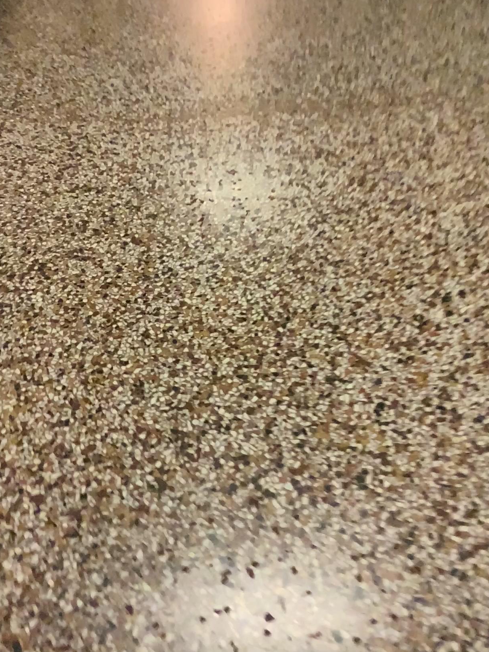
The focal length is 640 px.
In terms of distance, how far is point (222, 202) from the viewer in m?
1.96

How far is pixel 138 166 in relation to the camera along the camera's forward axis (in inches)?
83.3

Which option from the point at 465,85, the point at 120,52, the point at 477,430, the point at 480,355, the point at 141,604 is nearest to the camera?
the point at 141,604

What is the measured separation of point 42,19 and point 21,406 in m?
2.44

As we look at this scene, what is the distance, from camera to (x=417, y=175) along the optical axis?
2.04 m

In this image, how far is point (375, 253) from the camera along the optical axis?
177cm

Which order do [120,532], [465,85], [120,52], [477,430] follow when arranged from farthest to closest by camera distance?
1. [120,52]
2. [465,85]
3. [477,430]
4. [120,532]

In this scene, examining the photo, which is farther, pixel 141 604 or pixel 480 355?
pixel 480 355

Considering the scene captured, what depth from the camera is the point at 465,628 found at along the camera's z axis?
1.11m

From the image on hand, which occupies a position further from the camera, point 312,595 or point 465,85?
point 465,85

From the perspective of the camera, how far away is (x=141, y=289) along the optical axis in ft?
5.56

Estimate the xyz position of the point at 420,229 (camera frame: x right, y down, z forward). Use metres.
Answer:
(0.51, -0.28, 1.84)

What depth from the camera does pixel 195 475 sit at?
1312 mm

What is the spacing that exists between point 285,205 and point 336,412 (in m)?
0.78

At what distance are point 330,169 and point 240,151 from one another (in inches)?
12.7

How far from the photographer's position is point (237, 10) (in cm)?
313

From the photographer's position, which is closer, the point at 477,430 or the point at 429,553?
the point at 429,553

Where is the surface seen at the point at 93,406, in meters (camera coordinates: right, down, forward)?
(-0.34, 0.18, 1.43)

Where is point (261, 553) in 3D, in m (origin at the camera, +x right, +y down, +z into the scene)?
(0.03, 0.42, 1.19)

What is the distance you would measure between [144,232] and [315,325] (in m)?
0.61

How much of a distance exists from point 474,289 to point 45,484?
1.14 meters

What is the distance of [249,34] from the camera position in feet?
9.55

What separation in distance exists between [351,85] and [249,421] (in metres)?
1.66
